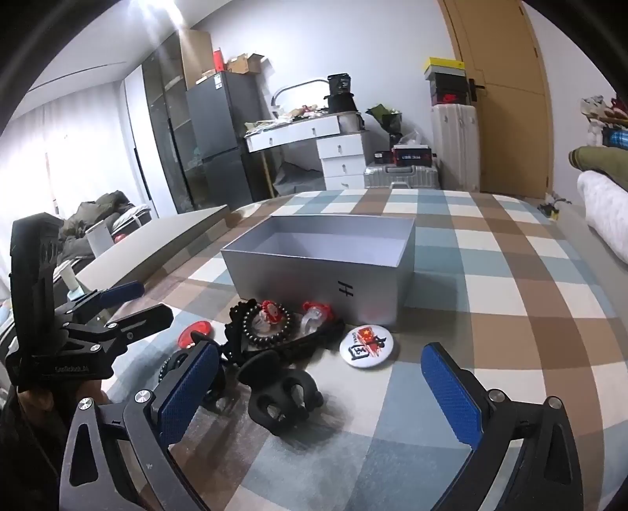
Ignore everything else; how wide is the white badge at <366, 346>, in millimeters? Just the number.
43
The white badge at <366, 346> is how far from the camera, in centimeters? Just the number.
17.8
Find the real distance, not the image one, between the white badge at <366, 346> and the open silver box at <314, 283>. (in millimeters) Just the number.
66
